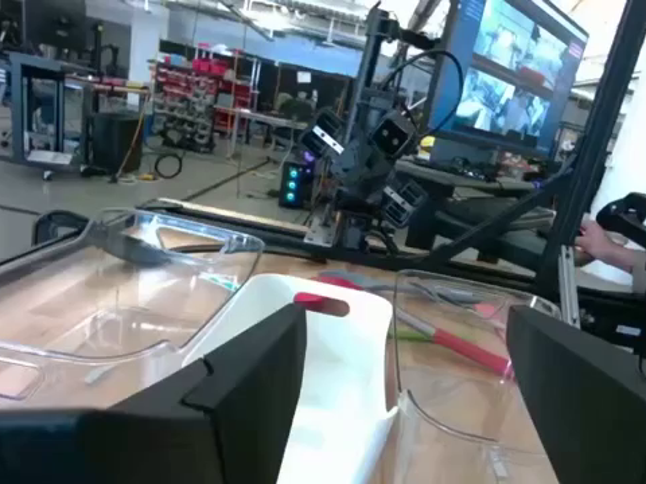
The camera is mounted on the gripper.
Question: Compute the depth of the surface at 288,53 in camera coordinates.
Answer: Around 414.2 cm

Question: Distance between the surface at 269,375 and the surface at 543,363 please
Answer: Around 5.5 cm

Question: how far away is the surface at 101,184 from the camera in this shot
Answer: Around 300.8 cm

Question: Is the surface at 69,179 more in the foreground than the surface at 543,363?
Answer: No

